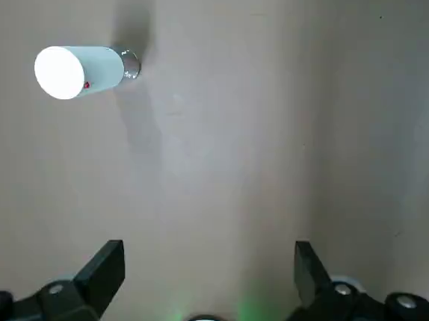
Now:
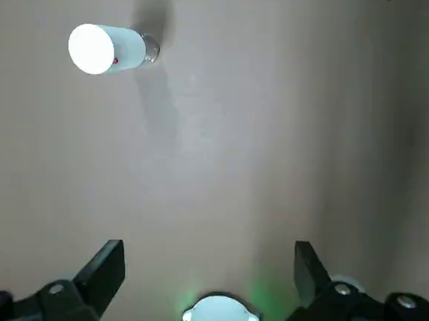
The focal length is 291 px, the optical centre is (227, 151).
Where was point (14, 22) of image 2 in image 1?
out of view
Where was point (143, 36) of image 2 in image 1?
[122, 54]
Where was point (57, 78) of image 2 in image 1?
[34, 95]
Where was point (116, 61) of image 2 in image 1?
[87, 86]
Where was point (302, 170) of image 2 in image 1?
[292, 191]
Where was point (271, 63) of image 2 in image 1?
[258, 80]
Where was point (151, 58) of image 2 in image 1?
[132, 75]
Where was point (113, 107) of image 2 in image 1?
[94, 125]
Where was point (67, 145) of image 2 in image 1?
[46, 164]
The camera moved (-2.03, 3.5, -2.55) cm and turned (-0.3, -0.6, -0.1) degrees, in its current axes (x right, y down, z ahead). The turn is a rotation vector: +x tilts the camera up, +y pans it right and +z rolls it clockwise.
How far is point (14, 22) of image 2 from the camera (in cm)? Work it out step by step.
Match in image 1: out of view, so can't triangulate
Depth by eye ~ 52.9 cm
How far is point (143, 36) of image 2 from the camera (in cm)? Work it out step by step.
Match in image 1: (122, 54)
Lens distortion: small
Without the rotation = (122, 54) rotated by (0.3, 0.6, 0.1) degrees = (125, 52)
Shift in x = 125 - 143 = -18 px
Pixels from centre = 125 - 227 = -102 px
Depth = (focal length * move right - pixels from centre * move ahead) / shift = (291 * (-2.03) - (-102) * (-2.55)) / (-18) = (-590.73 - 260.1) / (-18) = -850.83 / (-18) = 47.3 cm
